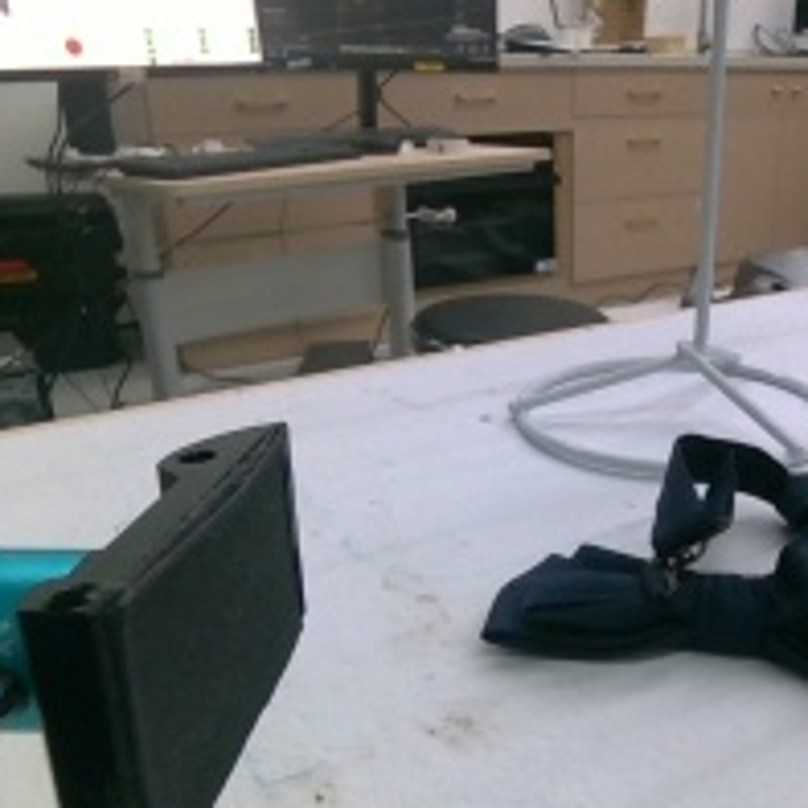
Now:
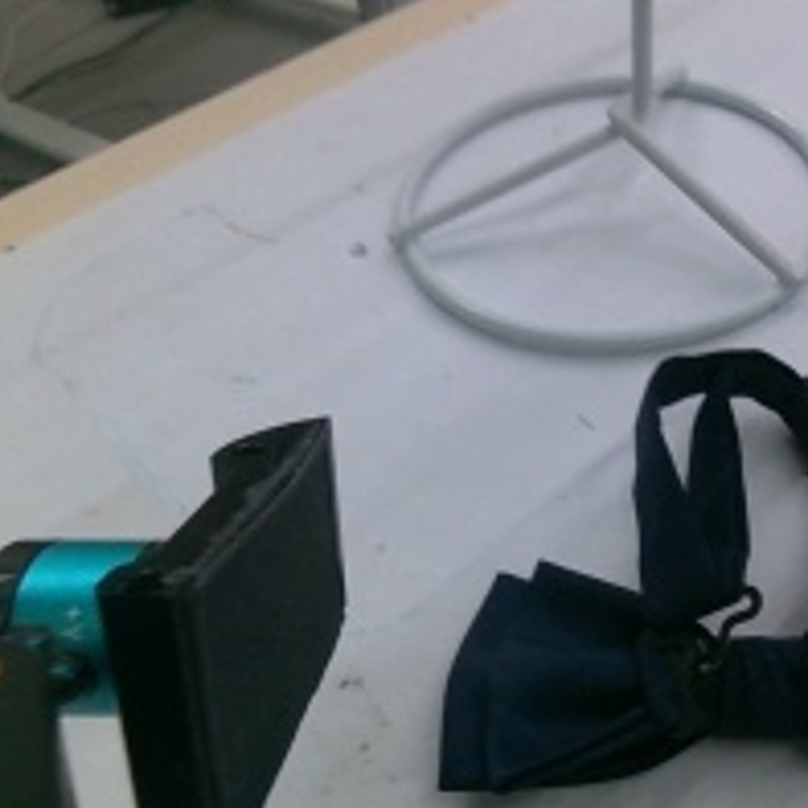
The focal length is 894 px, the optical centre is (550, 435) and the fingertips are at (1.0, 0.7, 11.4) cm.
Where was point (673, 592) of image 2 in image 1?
[670, 527]
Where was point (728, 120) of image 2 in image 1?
[768, 388]
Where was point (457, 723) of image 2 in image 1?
[501, 603]
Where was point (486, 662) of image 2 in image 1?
[527, 577]
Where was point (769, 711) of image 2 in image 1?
[735, 614]
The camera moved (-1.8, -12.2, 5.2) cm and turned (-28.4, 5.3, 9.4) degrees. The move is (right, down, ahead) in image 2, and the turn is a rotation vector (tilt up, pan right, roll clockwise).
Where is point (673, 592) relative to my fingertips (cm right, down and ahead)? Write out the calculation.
Match in image 1: (670, 527)
Lens distortion: small
With the camera's turn undone = (670, 527) rotated by (28.4, -5.3, -9.4) degrees = (567, 51)
Parallax in y = 51 - 592 = -541 px
Pixels from centre = 51 - 435 = -384 px
Depth = (focal length * move down - pixels from centre * move ahead) / parallax = (894 * (-12.2) - (-384) * 5.2) / (-541) = (-10906.8 - (-1996.8)) / (-541) = -8910 / (-541) = 16.5 cm
Right of the camera = (x - centre x) * depth / focal length = (673 - 550) * 16.5 / 894 = 2.3 cm
Down from the camera = (y - centre y) * depth / focal length = (592 - 435) * 16.5 / 894 = 2.9 cm
From the fingertips = (right, down, depth) - fingertips = (2.3, 2.9, 16.5) - (1.0, 0.7, 11.4) = (1.3, 2.2, 5.1) cm
Would the fingertips close on that exact spot? no
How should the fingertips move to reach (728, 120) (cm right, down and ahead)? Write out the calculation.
Match in image 1: (768, 388)
Lens distortion: small
With the camera's turn undone = (768, 388) rotated by (28.4, -5.3, -9.4) degrees = (658, -140)
Parallax in y = -140 - 120 = -260 px
Pixels from centre = -140 - 435 = -575 px
Depth = (focal length * move down - pixels from centre * move ahead) / parallax = (894 * (-12.2) - (-575) * 5.2) / (-260) = (-10906.8 - (-2990)) / (-260) = -7916.8 / (-260) = 30.4 cm
Right of the camera = (x - centre x) * depth / focal length = (728 - 550) * 30.4 / 894 = 6.1 cm
Down from the camera = (y - centre y) * depth / focal length = (120 - 435) * 30.4 / 894 = -10.7 cm
From the fingertips = (right, down, depth) - fingertips = (6.1, -10.7, 30.4) - (1.0, 0.7, 11.4) = (5.1, -11.4, 19.0) cm
Would the fingertips close on that exact spot? no
